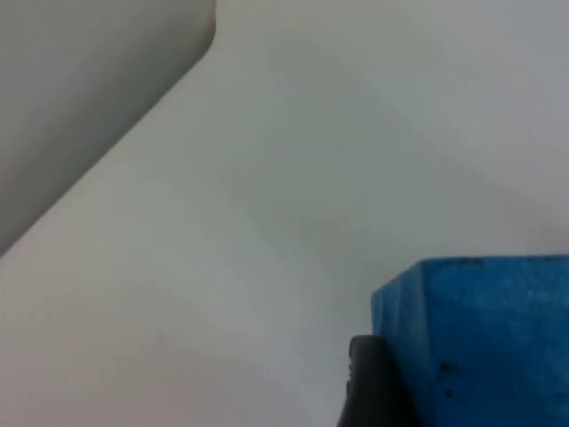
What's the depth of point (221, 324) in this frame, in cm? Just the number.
31.2
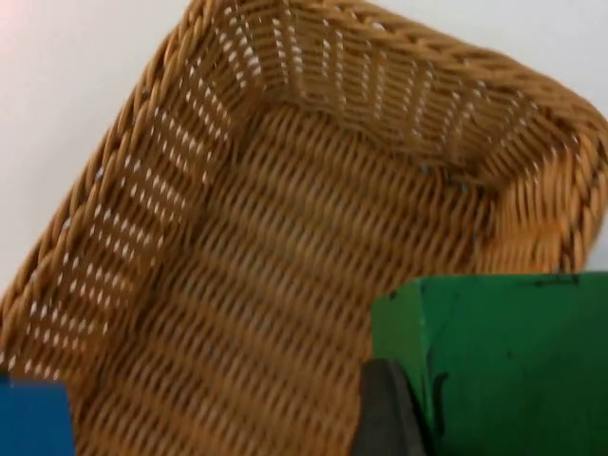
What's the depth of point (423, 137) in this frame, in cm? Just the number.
28.4
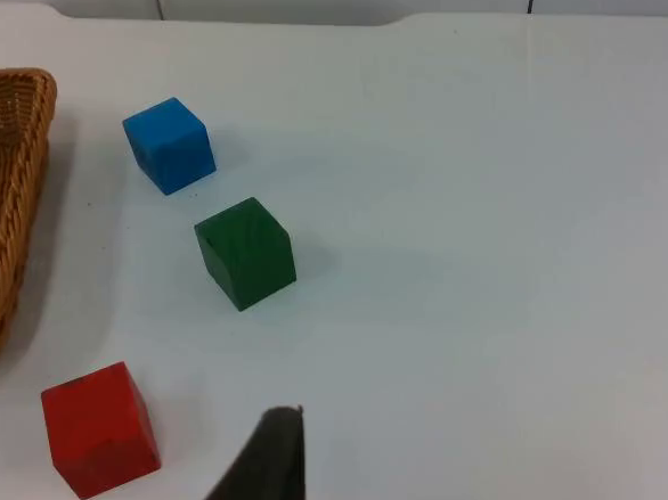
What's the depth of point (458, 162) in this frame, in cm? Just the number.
58.7
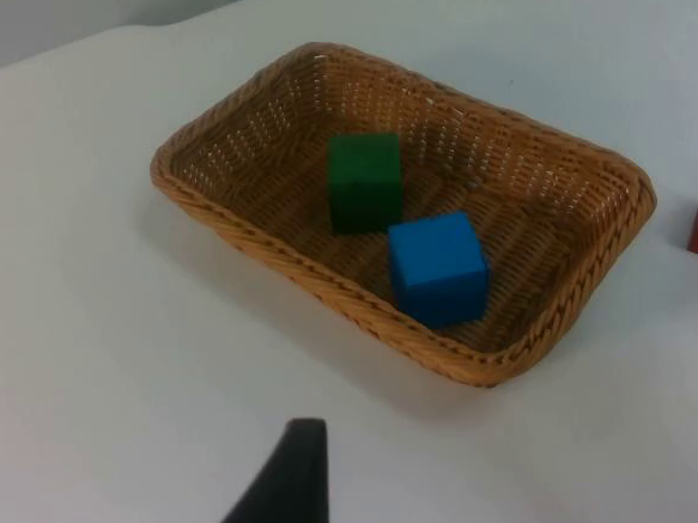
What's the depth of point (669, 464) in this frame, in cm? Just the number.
41.2
